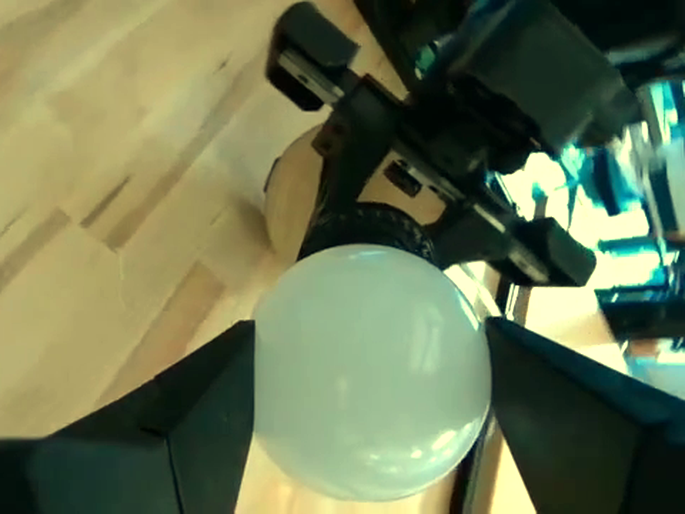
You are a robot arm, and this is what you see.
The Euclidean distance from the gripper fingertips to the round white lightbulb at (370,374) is 2 cm.
